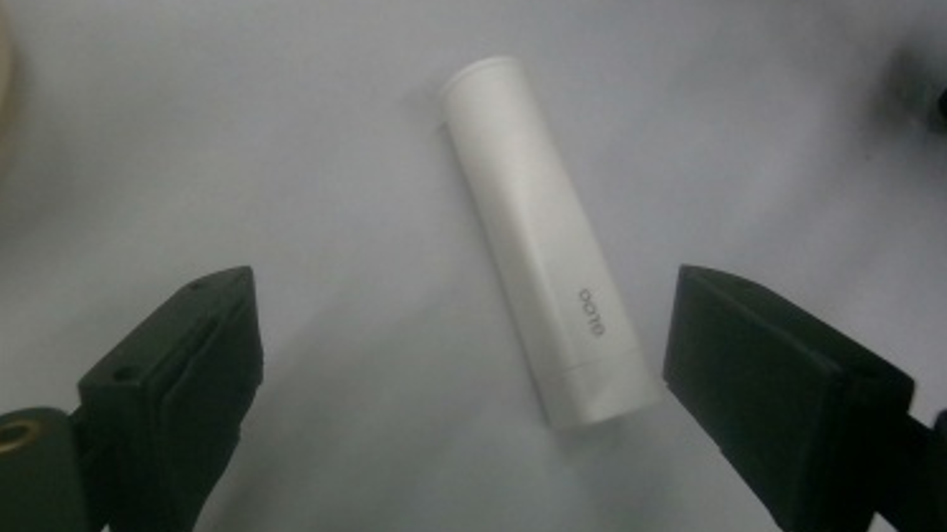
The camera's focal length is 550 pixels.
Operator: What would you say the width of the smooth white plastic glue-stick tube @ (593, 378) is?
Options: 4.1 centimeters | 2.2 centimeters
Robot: 2.2 centimeters
